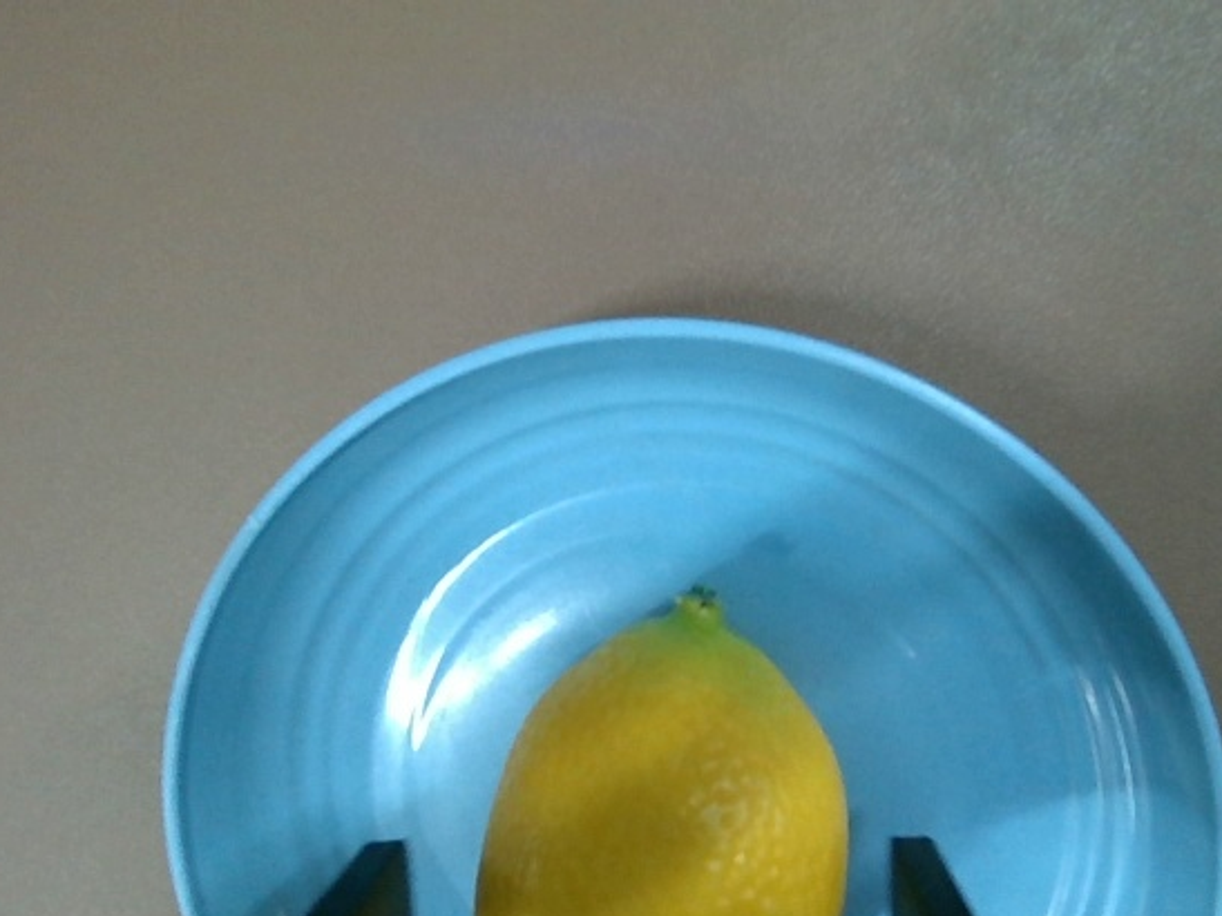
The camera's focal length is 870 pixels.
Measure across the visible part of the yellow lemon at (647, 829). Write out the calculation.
True size ≈ 5.9 cm
Endpoints: (488, 829), (847, 829)
Size in pixels = 847 - 488 = 359 px
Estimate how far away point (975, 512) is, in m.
0.15
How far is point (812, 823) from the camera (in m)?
0.13
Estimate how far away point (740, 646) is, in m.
0.15
